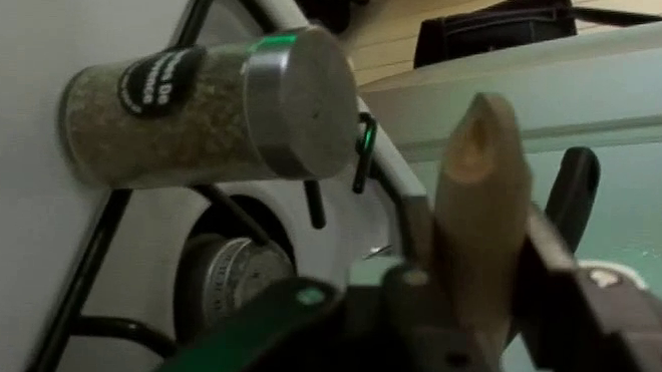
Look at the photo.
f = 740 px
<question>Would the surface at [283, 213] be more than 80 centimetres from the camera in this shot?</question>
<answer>No.</answer>
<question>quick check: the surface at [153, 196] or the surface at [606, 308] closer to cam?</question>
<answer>The surface at [606, 308].</answer>
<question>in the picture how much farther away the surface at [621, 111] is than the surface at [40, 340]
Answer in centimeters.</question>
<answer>About 32.9 centimetres.</answer>
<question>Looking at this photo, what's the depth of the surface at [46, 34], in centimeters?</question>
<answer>About 23.8 centimetres.</answer>
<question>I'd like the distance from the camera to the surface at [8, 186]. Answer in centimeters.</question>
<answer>About 22.4 centimetres.</answer>
